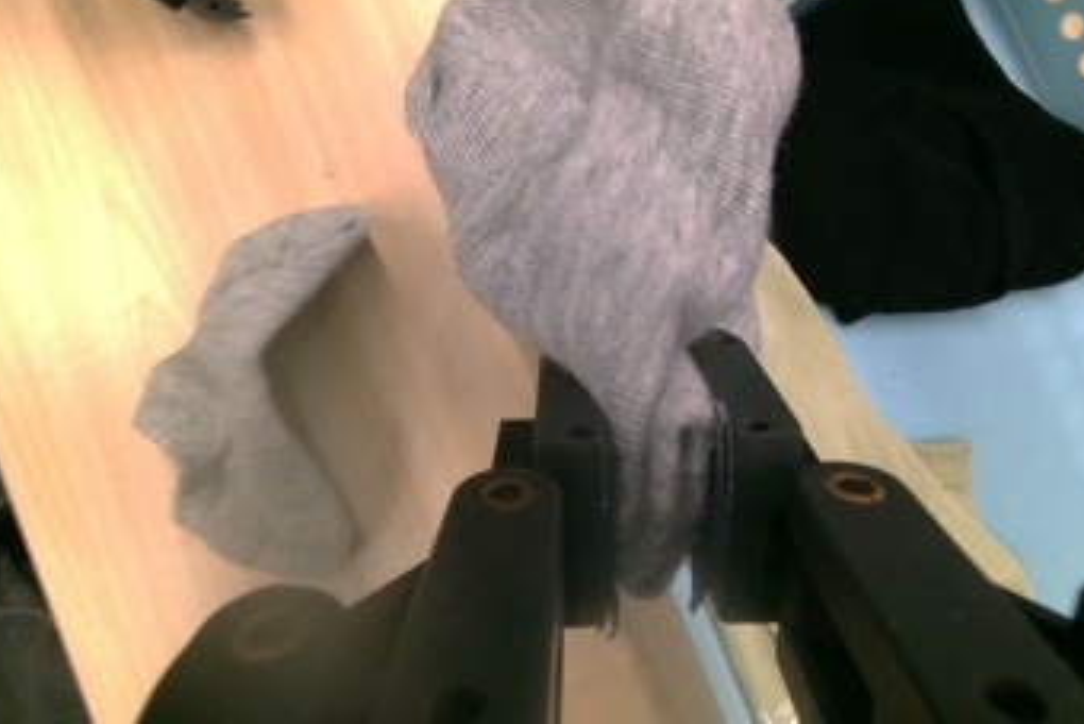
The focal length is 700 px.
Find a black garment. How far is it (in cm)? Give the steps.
Location: (938, 199)
Edge pixels: (803, 282), (1008, 81)
Apparent span = √((1008 − 803)² + (282 − 81)²) = 287 px
Physical span ≈ 10.3 cm
Distance from the camera = focal length × physical span / apparent span = 700 × 10.3 / 287 = 25.1 cm
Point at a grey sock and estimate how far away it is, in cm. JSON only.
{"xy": [604, 199], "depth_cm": 8.7}
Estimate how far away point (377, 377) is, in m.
0.251
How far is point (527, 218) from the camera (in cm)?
8.9
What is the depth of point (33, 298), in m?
0.253
